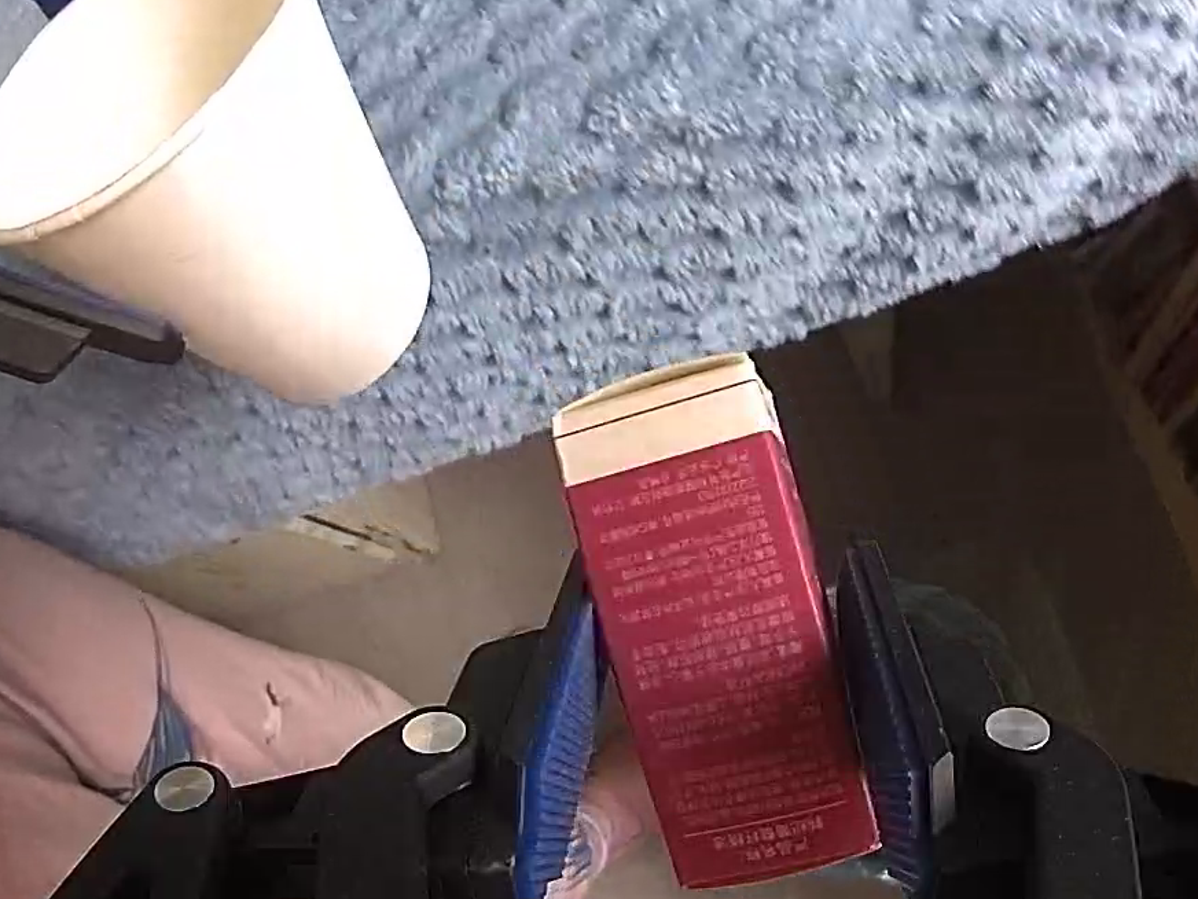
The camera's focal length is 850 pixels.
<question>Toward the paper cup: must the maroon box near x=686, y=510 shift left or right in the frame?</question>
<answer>left</answer>
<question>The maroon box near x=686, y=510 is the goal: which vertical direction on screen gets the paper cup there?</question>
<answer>down</answer>
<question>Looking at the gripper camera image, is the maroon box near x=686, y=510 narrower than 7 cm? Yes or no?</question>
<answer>Yes.</answer>
